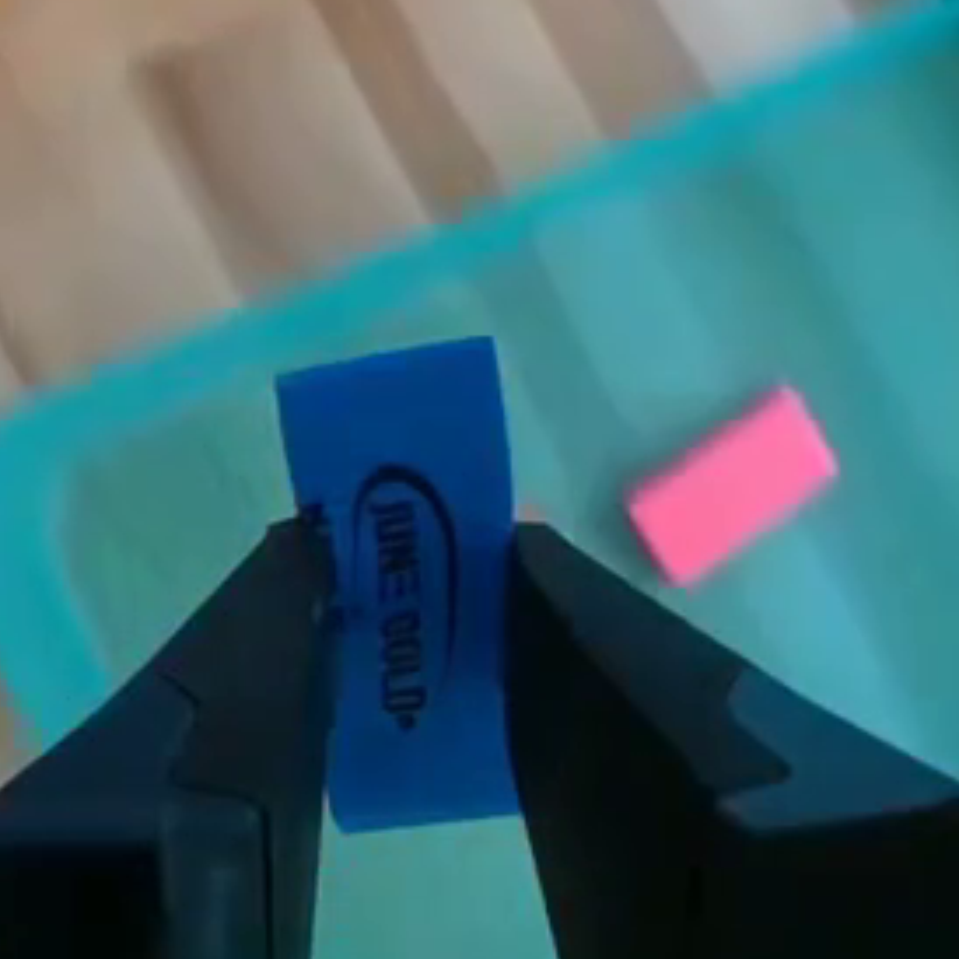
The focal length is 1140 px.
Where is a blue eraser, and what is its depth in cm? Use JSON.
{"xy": [397, 505], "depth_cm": 9.9}
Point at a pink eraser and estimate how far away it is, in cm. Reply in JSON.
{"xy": [736, 481], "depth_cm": 24.4}
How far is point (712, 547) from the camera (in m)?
0.241
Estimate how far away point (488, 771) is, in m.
0.102
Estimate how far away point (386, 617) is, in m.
0.100
